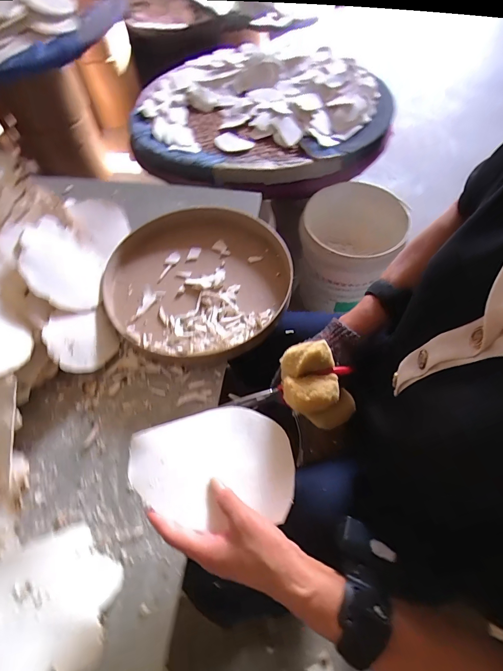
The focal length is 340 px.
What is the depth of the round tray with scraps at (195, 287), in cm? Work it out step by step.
Edges: (100, 289), (291, 289)
Real span ≈ 32.0 cm
Span in pixels = 291 - 100 = 191 px
Depth = focal length * real span / span in pixels = 340 * 32.0 / 191 = 57.0 cm
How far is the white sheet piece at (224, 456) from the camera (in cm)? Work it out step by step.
Edges: (127, 472), (295, 472)
Real span ≈ 18.0 cm
Span in pixels = 295 - 127 = 168 px
Depth = focal length * real span / span in pixels = 340 * 18.0 / 168 = 36.4 cm
